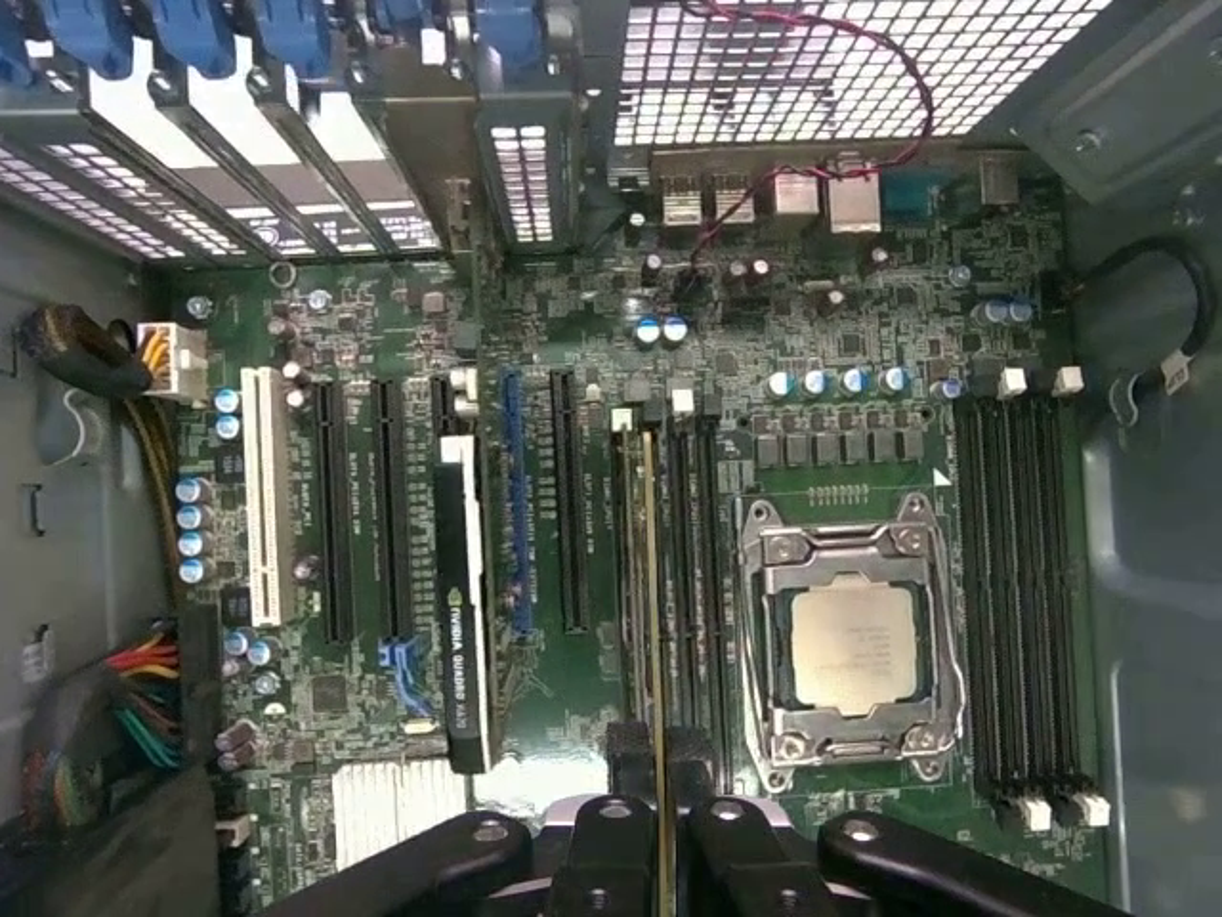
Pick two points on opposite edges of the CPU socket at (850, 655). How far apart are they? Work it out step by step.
True size ~ 8.3 cm
Opposite edges: (841, 525), (858, 761)
Size in pixels = sqrt((858 - 841)**2 + (761 - 525)**2) = 237 px
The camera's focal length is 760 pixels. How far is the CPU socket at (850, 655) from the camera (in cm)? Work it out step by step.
Depth = focal length * true size / size in pixels = 760 * 8.3 / 237 = 26.6 cm
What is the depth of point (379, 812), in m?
0.252
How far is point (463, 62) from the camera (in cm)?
15.7
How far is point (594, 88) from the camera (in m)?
0.197
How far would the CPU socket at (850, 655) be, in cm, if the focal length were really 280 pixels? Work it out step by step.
Depth = focal length * true size / size in pixels = 280 * 8.3 / 237 = 9.8 cm
